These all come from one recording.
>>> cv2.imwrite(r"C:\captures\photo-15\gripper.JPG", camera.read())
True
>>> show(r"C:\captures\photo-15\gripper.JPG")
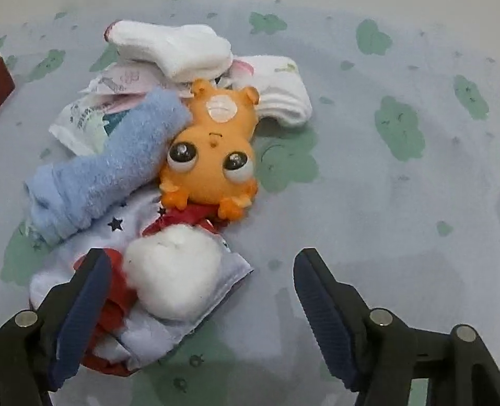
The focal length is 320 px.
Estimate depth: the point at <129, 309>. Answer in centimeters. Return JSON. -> {"result_cm": 12.5}
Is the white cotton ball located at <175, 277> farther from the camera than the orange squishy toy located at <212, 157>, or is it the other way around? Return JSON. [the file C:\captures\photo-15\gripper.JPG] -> {"result": "orange squishy toy"}
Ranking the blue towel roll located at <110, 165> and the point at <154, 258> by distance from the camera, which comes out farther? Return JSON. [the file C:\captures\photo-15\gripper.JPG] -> {"result": "blue towel roll located at <110, 165>"}
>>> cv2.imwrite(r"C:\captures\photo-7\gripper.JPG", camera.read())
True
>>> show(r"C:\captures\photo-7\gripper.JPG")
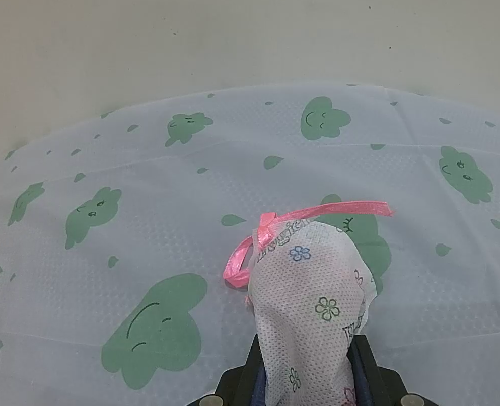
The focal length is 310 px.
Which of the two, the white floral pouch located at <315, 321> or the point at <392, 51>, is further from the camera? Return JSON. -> {"result": "point at <392, 51>"}
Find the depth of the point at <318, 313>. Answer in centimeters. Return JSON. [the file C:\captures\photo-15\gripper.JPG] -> {"result_cm": 9.3}
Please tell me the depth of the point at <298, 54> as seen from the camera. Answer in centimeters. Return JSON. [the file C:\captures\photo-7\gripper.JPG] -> {"result_cm": 30.1}
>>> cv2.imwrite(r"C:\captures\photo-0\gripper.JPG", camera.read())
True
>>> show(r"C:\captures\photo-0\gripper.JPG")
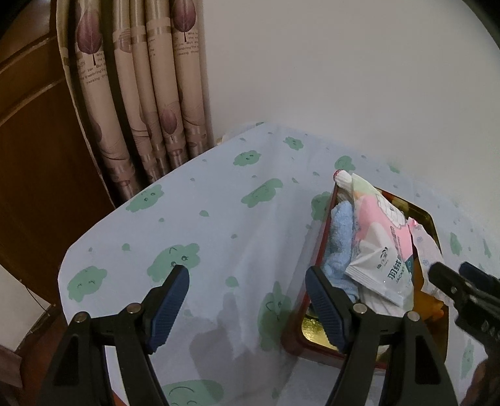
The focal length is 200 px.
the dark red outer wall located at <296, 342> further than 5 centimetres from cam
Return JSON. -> {"result": true}
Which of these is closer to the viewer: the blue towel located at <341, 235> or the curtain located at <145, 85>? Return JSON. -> {"result": "blue towel"}
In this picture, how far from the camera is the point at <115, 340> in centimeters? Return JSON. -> {"result_cm": 4.6}
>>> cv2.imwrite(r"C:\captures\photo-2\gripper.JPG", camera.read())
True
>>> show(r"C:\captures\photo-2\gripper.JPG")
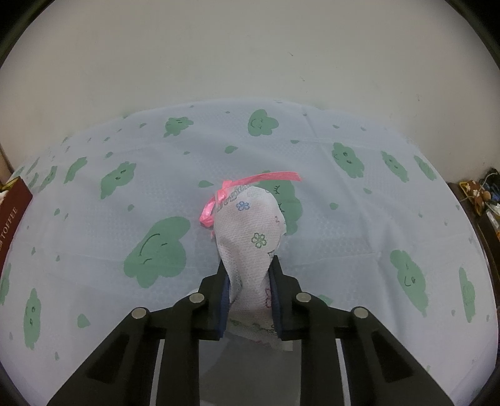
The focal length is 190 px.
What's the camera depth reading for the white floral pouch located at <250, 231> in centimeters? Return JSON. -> {"result_cm": 10.4}
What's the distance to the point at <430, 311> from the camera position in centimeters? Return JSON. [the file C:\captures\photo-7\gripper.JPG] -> {"result_cm": 11.4}
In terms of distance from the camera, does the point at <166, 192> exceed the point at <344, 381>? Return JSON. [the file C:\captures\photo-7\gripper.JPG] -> {"result": true}
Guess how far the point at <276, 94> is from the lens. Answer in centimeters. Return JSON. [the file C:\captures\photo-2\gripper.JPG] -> {"result_cm": 28.3}
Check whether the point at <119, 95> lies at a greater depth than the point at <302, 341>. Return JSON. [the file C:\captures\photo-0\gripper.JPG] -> {"result": true}
